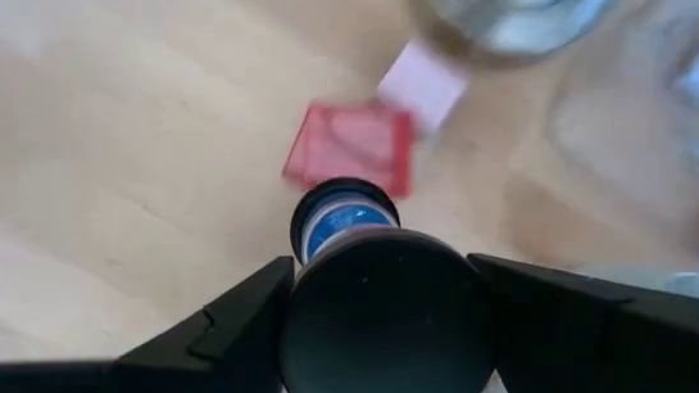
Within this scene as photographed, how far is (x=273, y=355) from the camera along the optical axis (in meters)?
0.083

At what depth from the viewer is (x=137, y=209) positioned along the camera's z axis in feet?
0.818

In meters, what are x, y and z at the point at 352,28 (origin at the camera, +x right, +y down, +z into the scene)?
(0.002, -0.108, 0.270)

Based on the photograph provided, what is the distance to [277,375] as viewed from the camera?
0.086m

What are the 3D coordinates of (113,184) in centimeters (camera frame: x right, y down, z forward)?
(-14.2, -0.7, 24.8)

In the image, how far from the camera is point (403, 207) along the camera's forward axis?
26.9cm

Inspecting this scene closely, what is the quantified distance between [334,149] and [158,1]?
0.503ft

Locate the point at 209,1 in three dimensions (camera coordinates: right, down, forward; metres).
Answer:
(-0.087, -0.121, 0.260)

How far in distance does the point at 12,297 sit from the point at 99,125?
0.113m

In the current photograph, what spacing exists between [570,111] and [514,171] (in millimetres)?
58

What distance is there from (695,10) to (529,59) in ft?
0.438

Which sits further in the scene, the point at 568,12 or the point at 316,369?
the point at 568,12

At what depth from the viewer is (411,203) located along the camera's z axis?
0.269 meters

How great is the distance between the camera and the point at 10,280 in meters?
0.239

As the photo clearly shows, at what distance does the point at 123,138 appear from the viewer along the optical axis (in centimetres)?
25.0

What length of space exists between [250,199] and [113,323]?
4.32 inches

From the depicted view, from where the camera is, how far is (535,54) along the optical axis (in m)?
0.277

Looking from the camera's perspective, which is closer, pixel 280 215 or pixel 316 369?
pixel 316 369

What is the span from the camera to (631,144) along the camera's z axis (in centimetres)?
28.8

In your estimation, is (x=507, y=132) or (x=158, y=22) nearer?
(x=158, y=22)

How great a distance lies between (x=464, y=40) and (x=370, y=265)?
0.241m
